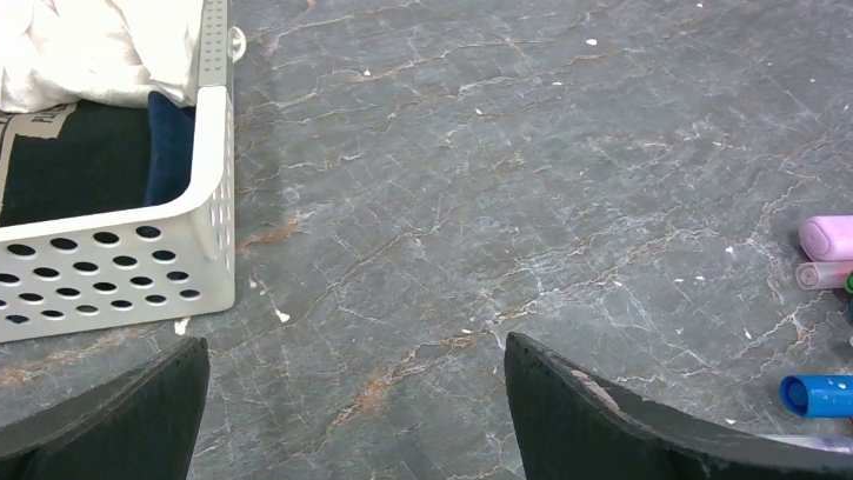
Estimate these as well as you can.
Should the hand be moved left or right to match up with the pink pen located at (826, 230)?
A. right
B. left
A
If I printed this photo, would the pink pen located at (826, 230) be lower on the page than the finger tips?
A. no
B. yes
A
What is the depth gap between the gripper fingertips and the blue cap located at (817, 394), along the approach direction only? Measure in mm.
8mm.
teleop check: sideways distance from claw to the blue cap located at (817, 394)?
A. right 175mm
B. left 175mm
A
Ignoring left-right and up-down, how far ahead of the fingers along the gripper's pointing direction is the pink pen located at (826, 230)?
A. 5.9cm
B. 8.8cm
B
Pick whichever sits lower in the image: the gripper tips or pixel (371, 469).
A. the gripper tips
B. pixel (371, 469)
B
